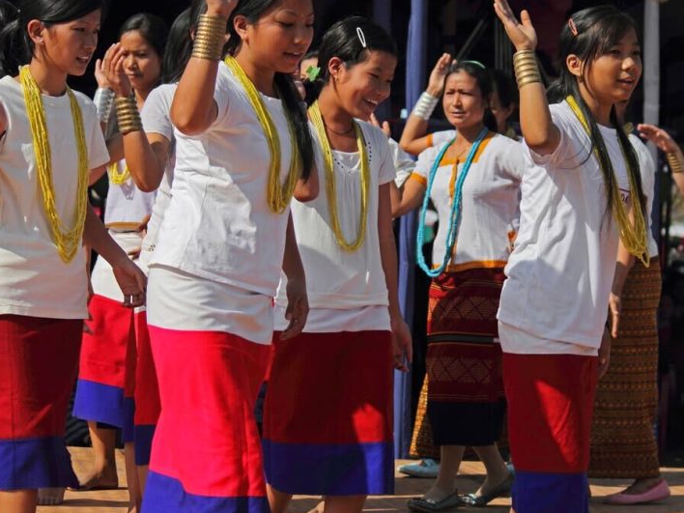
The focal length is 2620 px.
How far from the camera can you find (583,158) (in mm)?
7054

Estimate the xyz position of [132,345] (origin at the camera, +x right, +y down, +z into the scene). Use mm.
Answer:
(-719, 305, 9008)

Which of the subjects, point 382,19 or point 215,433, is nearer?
point 215,433

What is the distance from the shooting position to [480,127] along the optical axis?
1074 cm

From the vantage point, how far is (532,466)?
6.99m

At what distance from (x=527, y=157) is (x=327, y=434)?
941mm

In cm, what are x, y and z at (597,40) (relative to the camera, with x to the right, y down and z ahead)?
(71, -61, 731)

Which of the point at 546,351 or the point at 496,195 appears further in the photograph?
the point at 496,195

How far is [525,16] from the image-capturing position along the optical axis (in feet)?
22.2

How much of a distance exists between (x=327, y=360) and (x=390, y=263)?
0.68 meters

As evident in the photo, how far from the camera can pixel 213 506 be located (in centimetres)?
586

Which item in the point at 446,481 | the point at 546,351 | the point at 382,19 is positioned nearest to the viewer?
the point at 546,351

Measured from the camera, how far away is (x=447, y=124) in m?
13.9

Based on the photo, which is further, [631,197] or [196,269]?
[631,197]

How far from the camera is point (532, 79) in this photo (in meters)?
6.71

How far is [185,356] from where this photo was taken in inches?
235

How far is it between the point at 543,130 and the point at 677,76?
65.4 feet

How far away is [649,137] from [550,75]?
5.09m

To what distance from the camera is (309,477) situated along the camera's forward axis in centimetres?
721

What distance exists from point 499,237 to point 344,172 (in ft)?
10.0

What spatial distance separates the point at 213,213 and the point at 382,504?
475 cm

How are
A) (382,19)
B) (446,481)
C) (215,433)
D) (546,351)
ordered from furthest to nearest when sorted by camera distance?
(382,19), (446,481), (546,351), (215,433)

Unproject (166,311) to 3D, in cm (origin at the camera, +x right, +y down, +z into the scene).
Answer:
(-40, 13, 604)
